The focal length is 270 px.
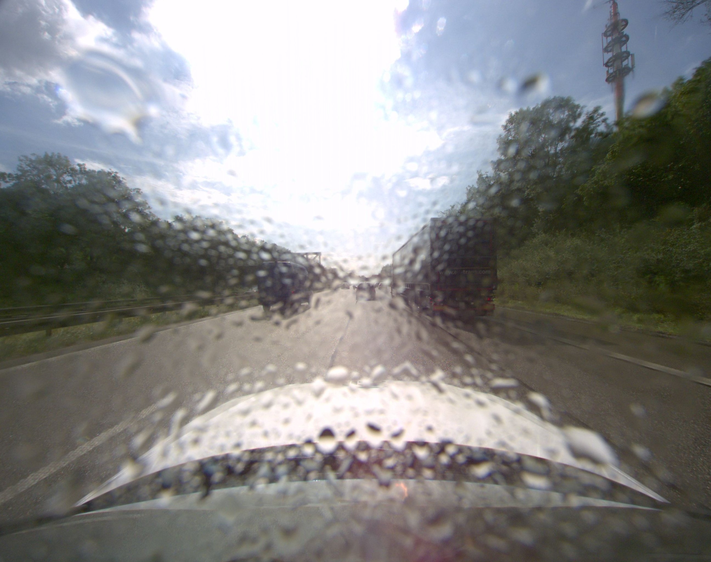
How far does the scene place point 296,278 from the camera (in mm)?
14356

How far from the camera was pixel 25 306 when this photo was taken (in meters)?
24.7

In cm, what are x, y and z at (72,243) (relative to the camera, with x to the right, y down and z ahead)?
(-3813, -471, 3519)

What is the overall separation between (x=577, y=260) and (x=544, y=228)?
35.0ft

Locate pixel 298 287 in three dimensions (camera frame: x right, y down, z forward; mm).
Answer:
(-3357, 438, 14503)

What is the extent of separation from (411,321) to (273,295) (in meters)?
6.62

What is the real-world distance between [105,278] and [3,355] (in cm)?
4036

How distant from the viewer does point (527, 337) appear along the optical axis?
7109mm

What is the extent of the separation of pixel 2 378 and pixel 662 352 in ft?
40.7

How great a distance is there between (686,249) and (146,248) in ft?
212

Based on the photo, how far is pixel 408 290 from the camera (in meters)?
17.1

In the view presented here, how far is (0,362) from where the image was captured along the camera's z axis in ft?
17.7

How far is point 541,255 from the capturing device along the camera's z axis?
1938 cm

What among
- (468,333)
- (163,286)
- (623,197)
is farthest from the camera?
(163,286)

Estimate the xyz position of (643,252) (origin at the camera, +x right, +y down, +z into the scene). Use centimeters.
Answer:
(1183, -112, 1111)

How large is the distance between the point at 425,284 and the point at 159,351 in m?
9.04

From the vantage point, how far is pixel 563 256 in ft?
50.5

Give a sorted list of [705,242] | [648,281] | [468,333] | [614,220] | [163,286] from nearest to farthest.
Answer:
[468,333]
[705,242]
[648,281]
[614,220]
[163,286]

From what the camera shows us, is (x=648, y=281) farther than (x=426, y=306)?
Yes

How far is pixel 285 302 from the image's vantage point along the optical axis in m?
12.8

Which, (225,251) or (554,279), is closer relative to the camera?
(554,279)

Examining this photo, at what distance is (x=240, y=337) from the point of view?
25.7 ft

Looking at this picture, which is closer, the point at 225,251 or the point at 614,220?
the point at 614,220
